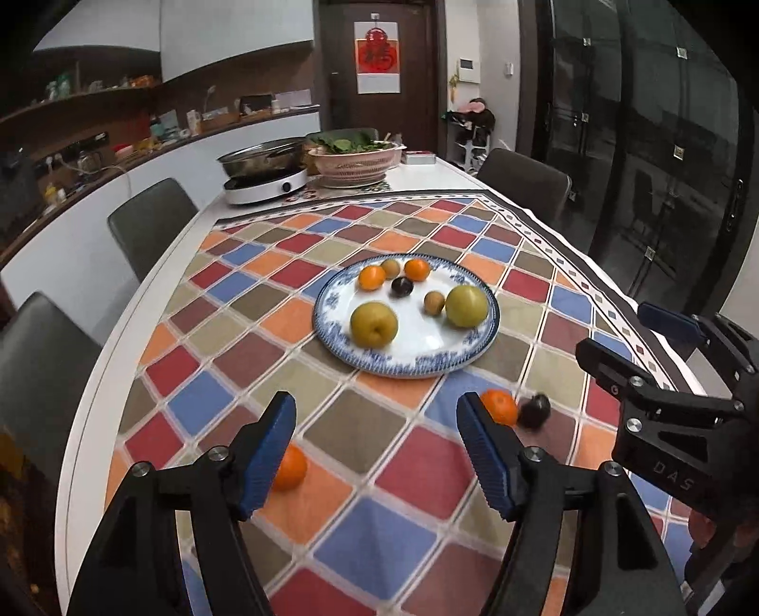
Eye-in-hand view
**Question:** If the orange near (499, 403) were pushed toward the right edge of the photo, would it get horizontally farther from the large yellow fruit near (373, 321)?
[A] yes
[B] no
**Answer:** A

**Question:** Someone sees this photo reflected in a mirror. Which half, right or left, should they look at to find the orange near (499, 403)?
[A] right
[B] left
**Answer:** B

